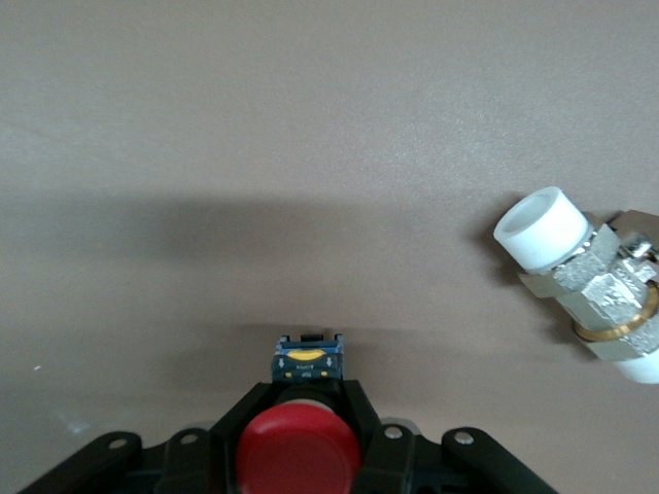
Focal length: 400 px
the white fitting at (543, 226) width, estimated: 0.03 meters
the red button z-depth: 0.12 meters
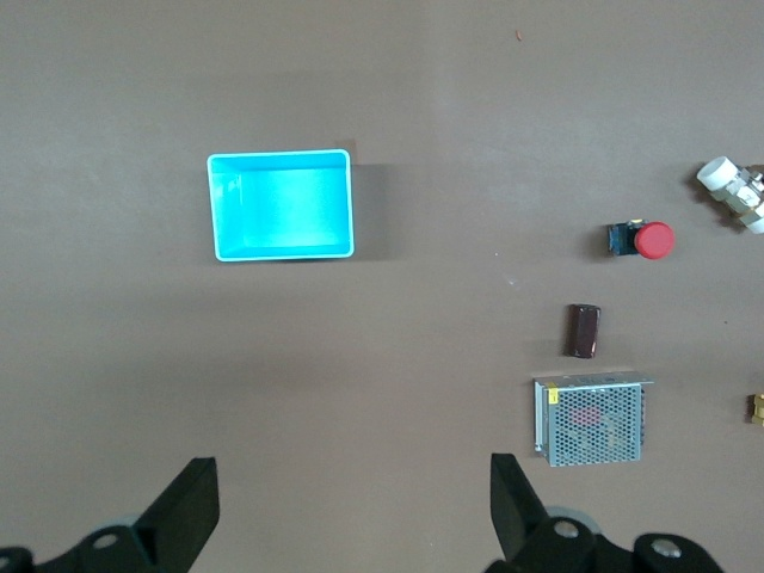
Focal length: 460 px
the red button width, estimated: 0.04 meters
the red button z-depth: 0.47 meters
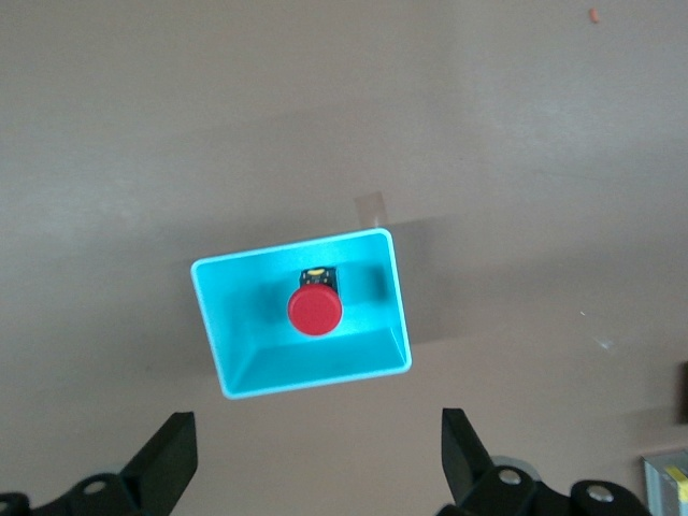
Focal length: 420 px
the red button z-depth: 0.29 meters
